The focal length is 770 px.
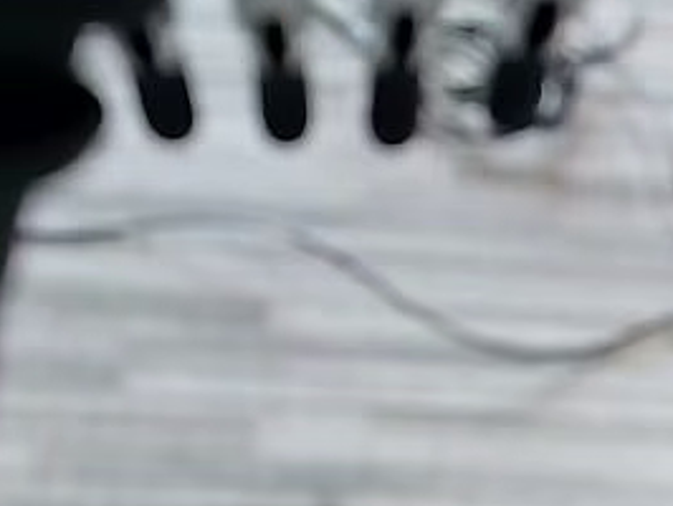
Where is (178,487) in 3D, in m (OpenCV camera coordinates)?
(-0.080, 0.120, 0.405)

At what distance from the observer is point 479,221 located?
1.721ft

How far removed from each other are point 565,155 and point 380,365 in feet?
0.770

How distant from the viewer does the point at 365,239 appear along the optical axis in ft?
1.685

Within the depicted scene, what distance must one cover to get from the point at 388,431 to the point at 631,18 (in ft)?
1.533

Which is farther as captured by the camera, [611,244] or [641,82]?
[641,82]

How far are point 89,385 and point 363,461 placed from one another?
158 millimetres

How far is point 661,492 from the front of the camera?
16.02 inches

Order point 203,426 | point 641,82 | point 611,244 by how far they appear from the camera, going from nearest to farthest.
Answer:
point 203,426, point 611,244, point 641,82

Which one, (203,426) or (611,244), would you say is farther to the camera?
(611,244)

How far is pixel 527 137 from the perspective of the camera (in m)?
0.580

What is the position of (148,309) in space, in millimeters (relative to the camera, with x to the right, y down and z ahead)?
(-112, 34, 474)

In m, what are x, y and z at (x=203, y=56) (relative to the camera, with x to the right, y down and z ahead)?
(-0.106, -0.159, 0.629)

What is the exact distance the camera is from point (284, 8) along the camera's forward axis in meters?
0.176

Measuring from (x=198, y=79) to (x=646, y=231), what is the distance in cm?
35.6

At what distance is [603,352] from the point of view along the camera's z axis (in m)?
0.460

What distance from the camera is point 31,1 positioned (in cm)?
7.7

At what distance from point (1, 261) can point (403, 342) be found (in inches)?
14.86

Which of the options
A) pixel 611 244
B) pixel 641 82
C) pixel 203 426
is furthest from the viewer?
pixel 641 82

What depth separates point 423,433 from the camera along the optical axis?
0.426m

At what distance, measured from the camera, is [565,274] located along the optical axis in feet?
1.635

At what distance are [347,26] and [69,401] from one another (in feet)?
1.275
